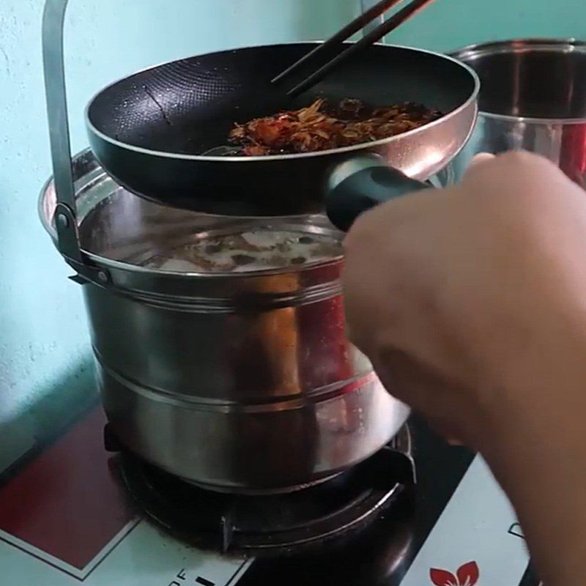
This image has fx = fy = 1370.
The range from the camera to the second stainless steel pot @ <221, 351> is 863 mm.
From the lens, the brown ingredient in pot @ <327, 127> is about 925 mm away.
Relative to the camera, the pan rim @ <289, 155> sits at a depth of 780 mm.
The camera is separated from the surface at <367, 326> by 702 mm.
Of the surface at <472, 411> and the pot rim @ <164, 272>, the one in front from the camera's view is the surface at <472, 411>.
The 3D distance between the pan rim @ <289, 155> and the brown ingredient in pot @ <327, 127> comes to 151 mm.
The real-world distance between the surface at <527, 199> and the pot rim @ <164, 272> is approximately 243 mm.
